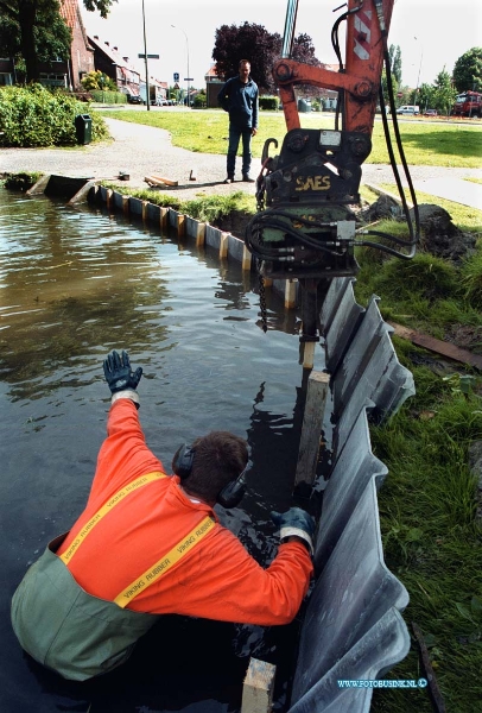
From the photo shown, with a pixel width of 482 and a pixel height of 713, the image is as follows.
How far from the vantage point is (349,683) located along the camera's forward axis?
2.02m

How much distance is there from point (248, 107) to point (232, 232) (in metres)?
3.07

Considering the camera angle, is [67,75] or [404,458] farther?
[67,75]

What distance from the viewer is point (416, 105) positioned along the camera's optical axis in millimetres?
69938

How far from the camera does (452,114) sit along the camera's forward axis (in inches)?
2040

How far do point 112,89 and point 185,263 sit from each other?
56.4 m

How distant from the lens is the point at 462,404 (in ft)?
14.2

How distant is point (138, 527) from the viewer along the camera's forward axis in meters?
2.58

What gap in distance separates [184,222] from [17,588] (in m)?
9.42

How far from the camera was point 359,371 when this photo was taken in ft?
16.8

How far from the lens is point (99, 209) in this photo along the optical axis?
1470 cm

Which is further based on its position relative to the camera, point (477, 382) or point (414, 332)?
point (414, 332)

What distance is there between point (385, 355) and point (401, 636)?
278 cm

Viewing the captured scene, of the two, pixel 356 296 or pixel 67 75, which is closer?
pixel 356 296

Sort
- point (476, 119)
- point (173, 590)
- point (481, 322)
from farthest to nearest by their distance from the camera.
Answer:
point (476, 119) → point (481, 322) → point (173, 590)

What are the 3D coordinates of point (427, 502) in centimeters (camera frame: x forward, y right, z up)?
(366, 122, -95)

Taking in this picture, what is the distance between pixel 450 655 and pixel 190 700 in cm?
136

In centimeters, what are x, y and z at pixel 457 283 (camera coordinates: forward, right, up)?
(657, 253, 85)

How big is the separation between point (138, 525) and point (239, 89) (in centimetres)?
1145

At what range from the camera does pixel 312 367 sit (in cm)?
623

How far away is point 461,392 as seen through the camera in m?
4.65

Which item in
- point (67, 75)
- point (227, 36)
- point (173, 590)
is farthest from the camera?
point (67, 75)

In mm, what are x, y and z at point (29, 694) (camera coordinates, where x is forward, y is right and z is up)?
(2936, -1105, -1761)
